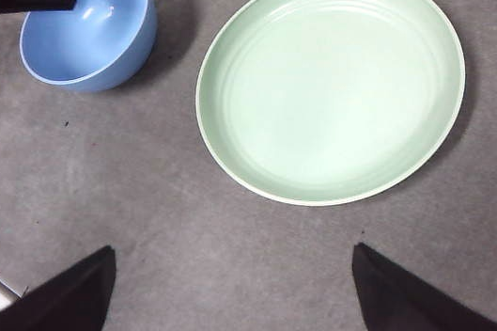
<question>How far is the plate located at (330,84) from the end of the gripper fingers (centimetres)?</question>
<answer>24.9 cm</answer>
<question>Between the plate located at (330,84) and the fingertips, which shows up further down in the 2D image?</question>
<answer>the fingertips</answer>
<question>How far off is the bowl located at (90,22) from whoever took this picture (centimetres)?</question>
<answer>43.5 cm</answer>
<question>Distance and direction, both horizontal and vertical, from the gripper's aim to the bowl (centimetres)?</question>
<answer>14.7 cm to the left, then 4.3 cm up</answer>
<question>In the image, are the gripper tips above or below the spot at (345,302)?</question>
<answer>above</answer>
